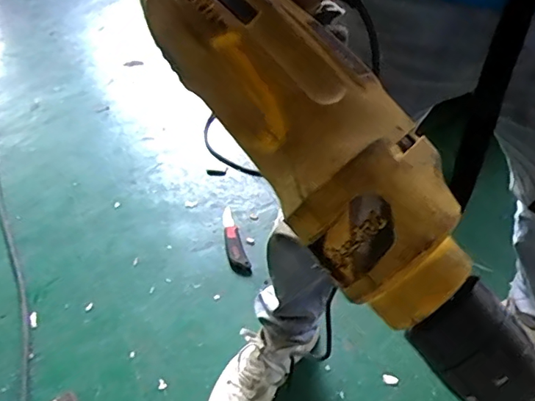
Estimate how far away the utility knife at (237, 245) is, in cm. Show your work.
Edges: (224, 208), (248, 276)
Physical span across the line of sight ≈ 17.1 cm
Span in pixels = √((248 − 224)² + (276 − 208)²) = 72 px
Focal length ≈ 490 px
Depth = focal length × physical span ÷ span in pixels = 490 × 17.1 ÷ 72 = 116.4 cm
